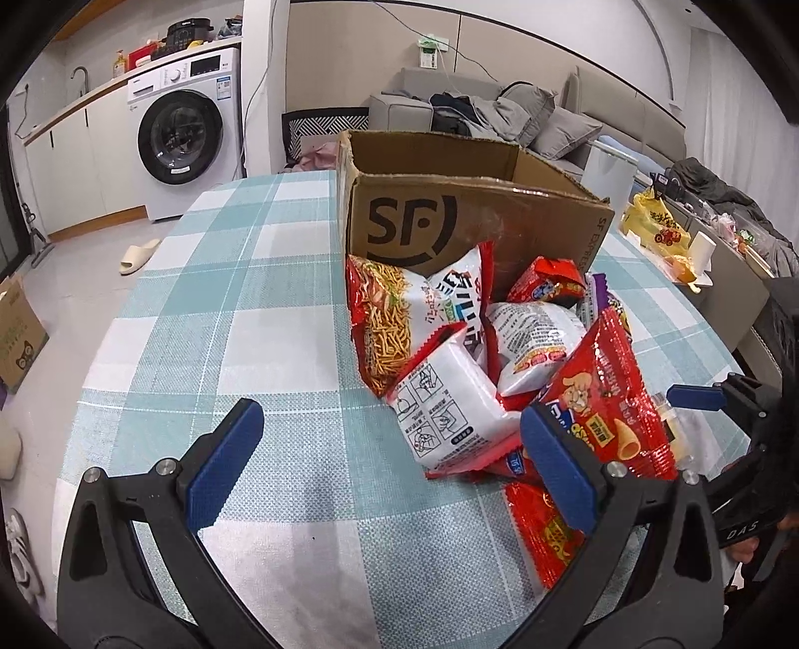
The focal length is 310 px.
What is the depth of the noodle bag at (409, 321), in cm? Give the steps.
True size ≈ 7.6 cm
Edge pixels: (352, 327), (481, 314)
Size in the image = sqrt((481 - 352)^2 + (327 - 314)^2) = 130 px
Distance = focal length * true size / size in the image = 310 * 7.6 / 130 = 18.1 cm
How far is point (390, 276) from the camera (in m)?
0.186
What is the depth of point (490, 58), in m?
1.546
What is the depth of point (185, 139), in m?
1.147
